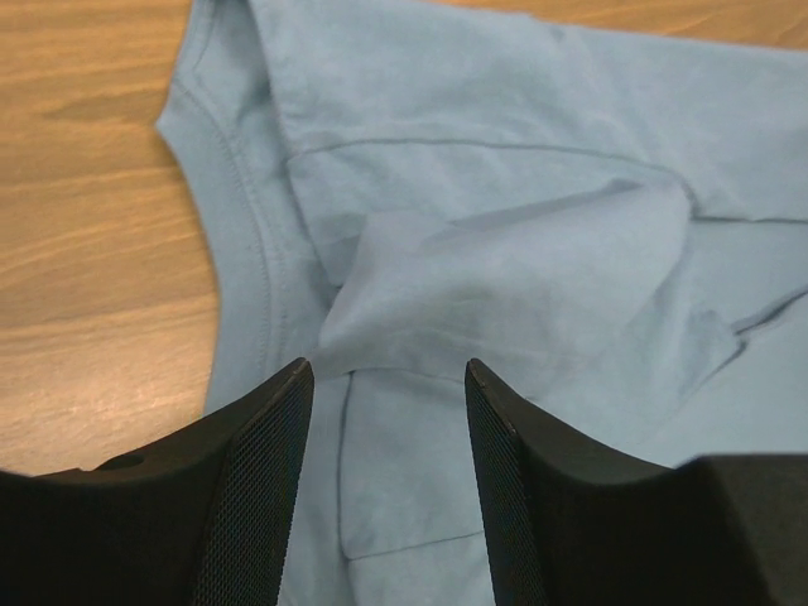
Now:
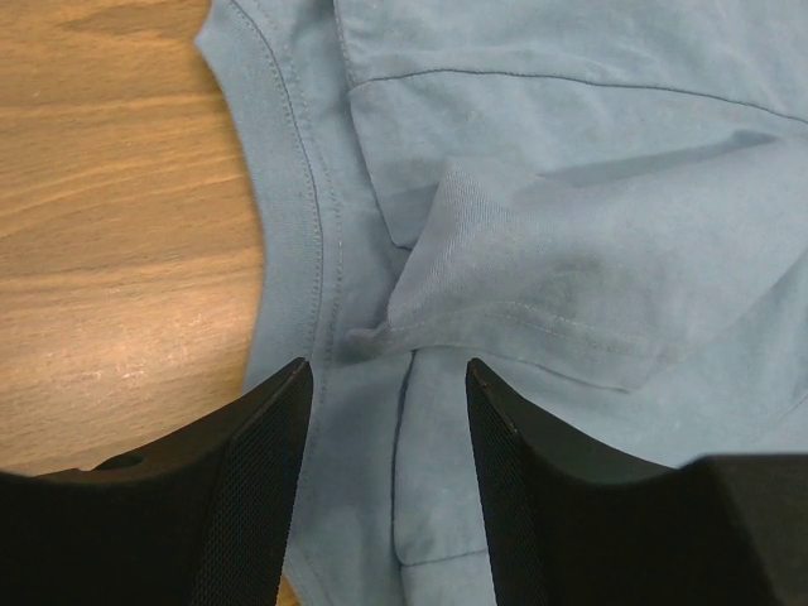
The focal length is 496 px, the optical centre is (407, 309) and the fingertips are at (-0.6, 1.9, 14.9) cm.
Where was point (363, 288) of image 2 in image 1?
[305, 323]
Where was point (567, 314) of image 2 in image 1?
[473, 335]
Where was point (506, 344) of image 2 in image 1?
[428, 363]
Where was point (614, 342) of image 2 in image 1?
[516, 357]
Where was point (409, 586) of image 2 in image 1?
[355, 577]
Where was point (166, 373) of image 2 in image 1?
[135, 405]
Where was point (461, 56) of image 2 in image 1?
[380, 129]
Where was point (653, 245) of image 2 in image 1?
[536, 275]
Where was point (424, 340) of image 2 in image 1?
[359, 363]
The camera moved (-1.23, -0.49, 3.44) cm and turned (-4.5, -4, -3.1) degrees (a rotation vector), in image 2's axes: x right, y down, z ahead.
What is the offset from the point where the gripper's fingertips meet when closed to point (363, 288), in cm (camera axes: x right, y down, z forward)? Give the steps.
In image 1: (305, 323)
Lens distortion: small
Without the rotation = (305, 323) rotated by (4.5, 4, 3.1) degrees = (341, 280)
Parallax in x = 341 − 363 = -22 px
Pixels from centre = 341 − 407 = -66 px
Depth = (focal length × move right − pixels from centre × move ahead) / parallax = (496 × (-1.23) − (-66) × 3.44) / (-22) = (-610.08 − (-227.04)) / (-22) = -383.04 / (-22) = 17.4 cm
Right of the camera = (x − centre x) × depth / focal length = (363 − 407) × 17.4 / 496 = -1.5 cm
Down from the camera = (y − centre y) × depth / focal length = (288 − 309) × 17.4 / 496 = -0.7 cm
From the fingertips = (right, down, depth) − fingertips = (-1.5, -0.7, 17.4) − (-0.6, 1.9, 14.9) = (-0.9, -2.6, 2.5) cm
If I closed now, would that point be between the fingertips? no
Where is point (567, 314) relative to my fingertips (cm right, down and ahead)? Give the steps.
In image 1: (473, 335)
Lens distortion: small
Without the rotation = (473, 335) rotated by (4.5, 4, 3.1) degrees = (508, 301)
Parallax in x = 508 − 567 = -59 px
Pixels from centre = 508 − 407 = 101 px
Depth = (focal length × move right − pixels from centre × move ahead) / parallax = (496 × (-1.23) − 101 × 3.44) / (-59) = (-610.08 − 347.44) / (-59) = -957.52 / (-59) = 16.2 cm
Right of the camera = (x − centre x) × depth / focal length = (567 − 407) × 16.2 / 496 = 5.2 cm
Down from the camera = (y − centre y) × depth / focal length = (314 − 309) × 16.2 / 496 = 0.2 cm
From the fingertips = (right, down, depth) − fingertips = (5.2, 0.2, 16.2) − (-0.6, 1.9, 14.9) = (5.8, -1.7, 1.3) cm
If I closed now, would that point be between the fingertips? no
